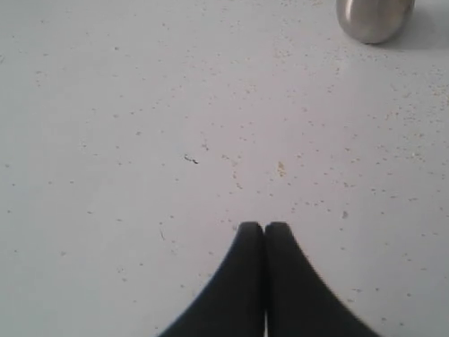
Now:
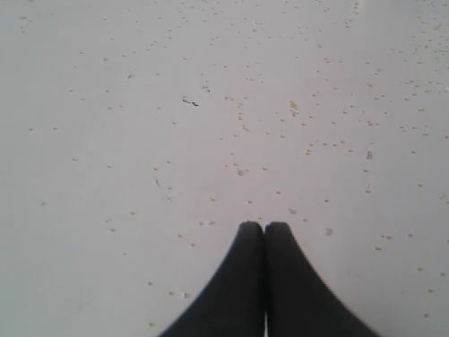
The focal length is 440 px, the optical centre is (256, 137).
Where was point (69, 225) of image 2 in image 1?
[85, 274]
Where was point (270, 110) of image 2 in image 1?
[261, 170]
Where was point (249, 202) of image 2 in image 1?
hidden
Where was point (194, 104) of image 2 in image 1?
[195, 162]
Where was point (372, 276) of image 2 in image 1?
hidden
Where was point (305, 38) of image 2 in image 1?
[292, 101]
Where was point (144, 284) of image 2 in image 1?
[151, 330]
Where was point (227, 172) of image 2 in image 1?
[223, 227]
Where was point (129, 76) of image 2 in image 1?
[136, 133]
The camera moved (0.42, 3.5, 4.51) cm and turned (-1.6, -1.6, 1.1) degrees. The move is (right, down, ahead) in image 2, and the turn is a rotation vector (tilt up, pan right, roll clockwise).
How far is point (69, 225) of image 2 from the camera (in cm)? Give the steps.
Match in image 1: (85, 274)
Lens distortion: small
Without the rotation = (85, 274) rotated by (1.6, 1.6, -1.1) degrees = (103, 262)
Parallax in y = 262 − 225 = 37 px
Pixels from centre = 262 − 137 = 125 px
Depth = (focal length × move down − pixels from centre × move ahead) ÷ parallax = (440 × 3.5 − 125 × 4.51) ÷ 37 = (1540 − 563.75) ÷ 37 = 976.25 ÷ 37 = 26.4 cm
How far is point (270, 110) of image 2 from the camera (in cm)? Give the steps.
Match in image 1: (261, 170)
Lens distortion: small
Without the rotation = (261, 170) rotated by (1.6, 1.6, -1.1) degrees = (274, 157)
Parallax in y = 157 − 110 = 47 px
Pixels from centre = 157 − 137 = 20 px
Depth = (focal length × move down − pixels from centre × move ahead) ÷ parallax = (440 × 3.5 − 20 × 4.51) ÷ 47 = (1540 − 90.2) ÷ 47 = 1449.8 ÷ 47 = 30.8 cm
